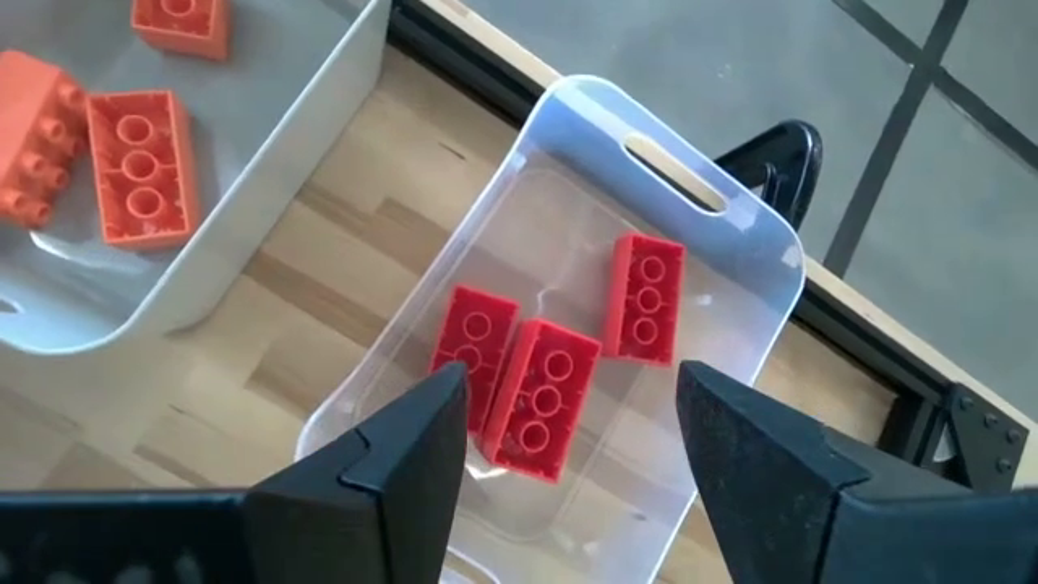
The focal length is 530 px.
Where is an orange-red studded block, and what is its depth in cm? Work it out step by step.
Location: (141, 153)
Edge pixels: (135, 93), (153, 247)
Span in the image = √((153 - 135)² + (247 - 93)²) = 155 px
Real span ≈ 6.7 cm
Distance from the camera = focal length · real span / span in the image = 530 · 6.7 / 155 = 22.9 cm
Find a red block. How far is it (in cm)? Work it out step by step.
Location: (539, 403)
Edge pixels: (515, 469), (564, 330)
Span in the image = √((564 - 515)² + (469 - 330)²) = 147 px
Real span ≈ 6.3 cm
Distance from the camera = focal length · real span / span in the image = 530 · 6.3 / 147 = 22.7 cm
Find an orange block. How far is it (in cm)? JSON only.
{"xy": [185, 33], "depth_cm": 23.3}
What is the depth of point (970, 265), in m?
1.513
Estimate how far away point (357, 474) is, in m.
0.062
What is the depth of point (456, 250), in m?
0.270
